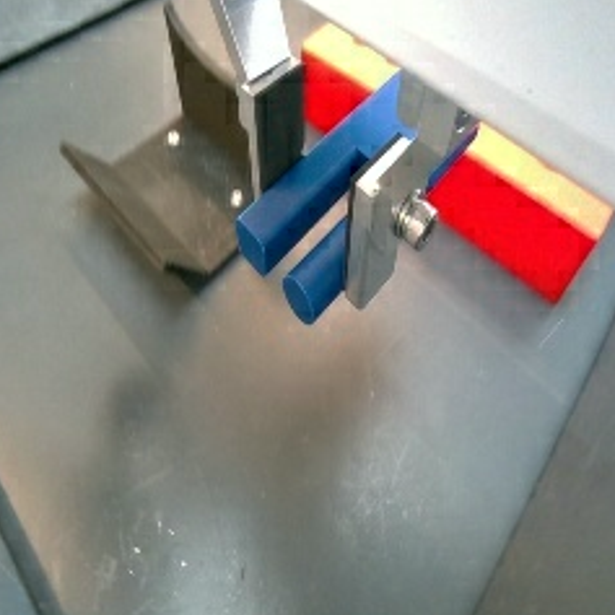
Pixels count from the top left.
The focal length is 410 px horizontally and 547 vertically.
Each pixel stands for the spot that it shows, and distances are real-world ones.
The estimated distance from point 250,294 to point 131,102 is 20 centimeters.
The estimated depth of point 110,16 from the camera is 43 centimeters.
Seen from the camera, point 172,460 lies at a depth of 22 centimeters.
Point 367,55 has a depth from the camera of 31 centimeters.
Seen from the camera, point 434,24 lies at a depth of 7 centimeters.
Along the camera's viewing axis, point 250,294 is 27 centimeters out.
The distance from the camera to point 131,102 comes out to 36 centimeters.
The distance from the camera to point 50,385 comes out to 23 centimeters.
